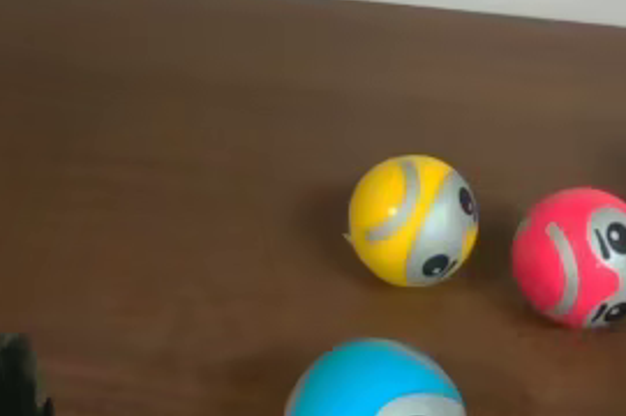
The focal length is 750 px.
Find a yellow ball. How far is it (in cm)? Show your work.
Location: (414, 206)
Endpoints: (413, 156), (413, 285)
Size in the image = 285 - 156 = 129 px
Physical size ≈ 5.7 cm
Distance from the camera = focal length * physical size / size in the image = 750 * 5.7 / 129 = 33.1 cm
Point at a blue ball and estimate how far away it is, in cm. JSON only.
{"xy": [373, 414], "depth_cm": 22.1}
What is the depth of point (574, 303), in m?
0.308
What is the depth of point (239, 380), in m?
0.300
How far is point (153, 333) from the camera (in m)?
0.318
